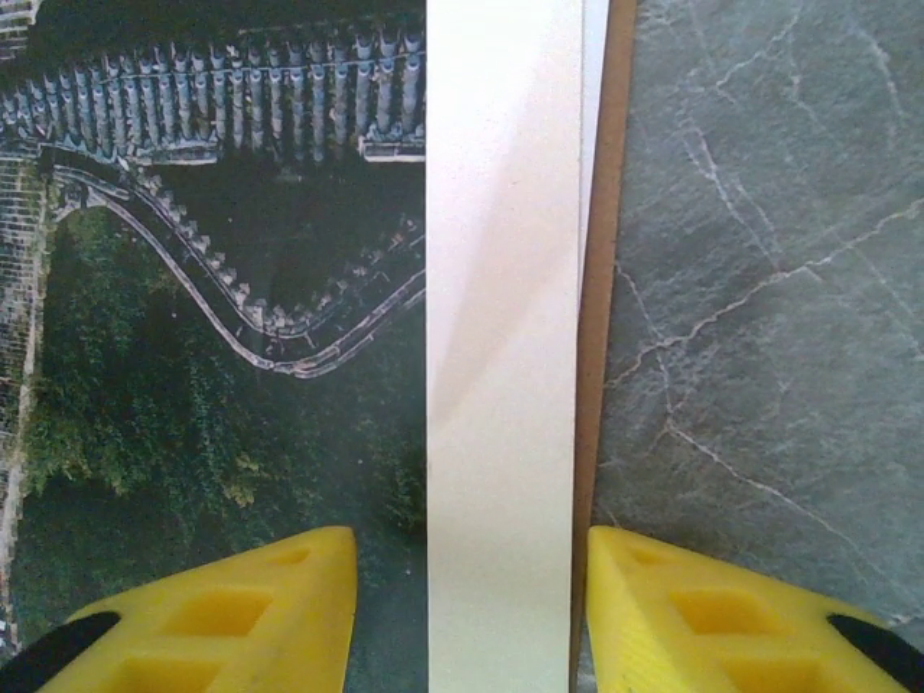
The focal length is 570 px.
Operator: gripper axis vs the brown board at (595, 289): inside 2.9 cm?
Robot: No
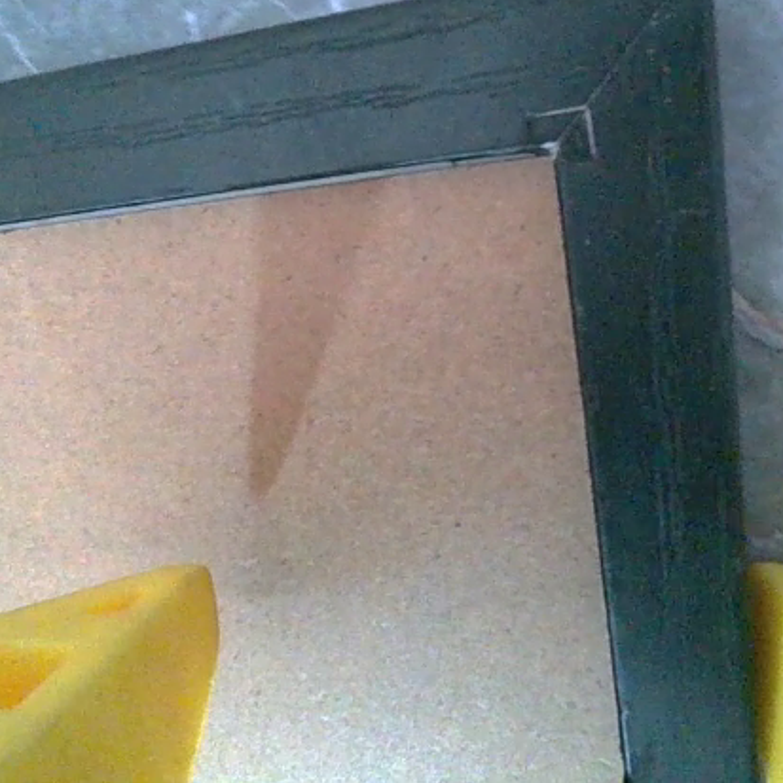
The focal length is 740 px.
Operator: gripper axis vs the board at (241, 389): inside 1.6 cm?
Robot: No
